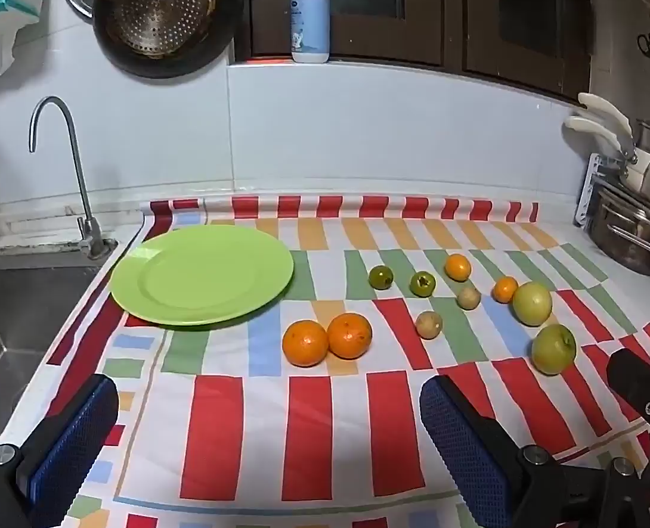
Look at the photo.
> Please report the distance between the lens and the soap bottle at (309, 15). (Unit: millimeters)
458 millimeters
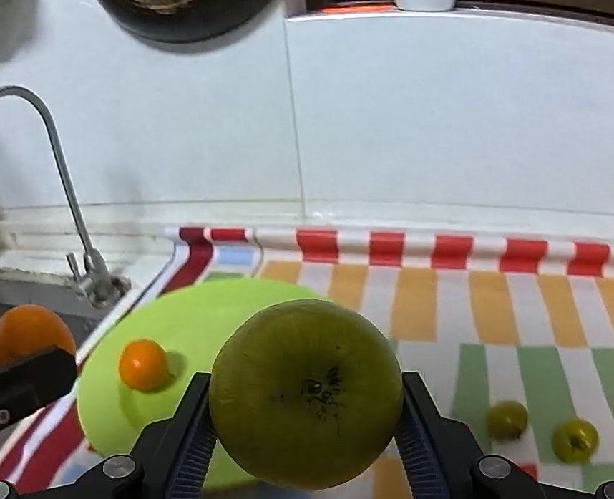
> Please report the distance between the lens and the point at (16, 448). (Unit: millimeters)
265 millimeters
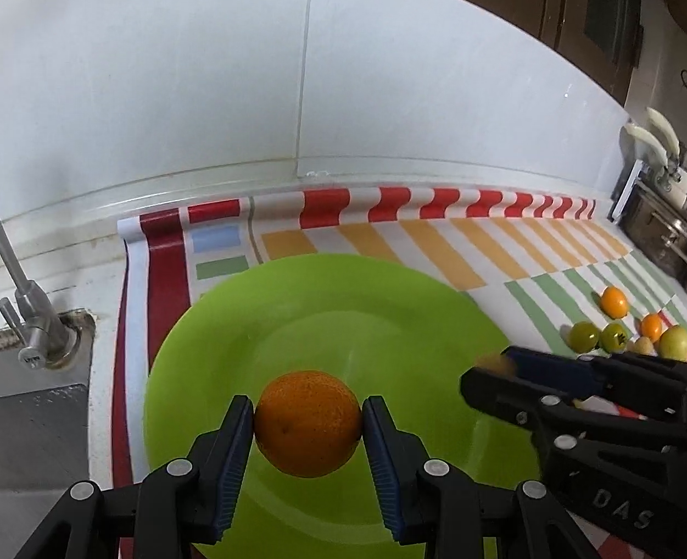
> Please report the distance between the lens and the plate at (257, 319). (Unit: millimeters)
199 millimeters
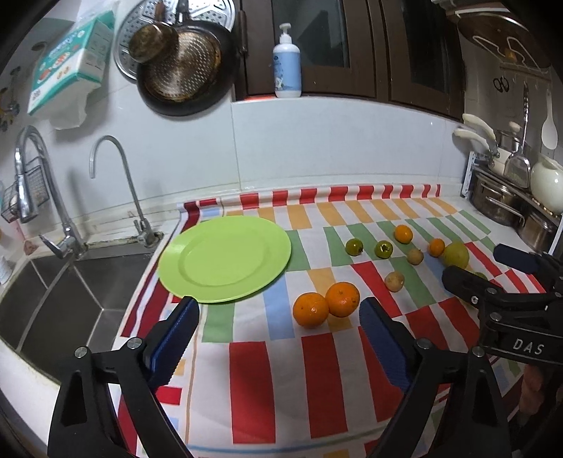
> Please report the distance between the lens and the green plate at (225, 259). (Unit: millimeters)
344 millimeters
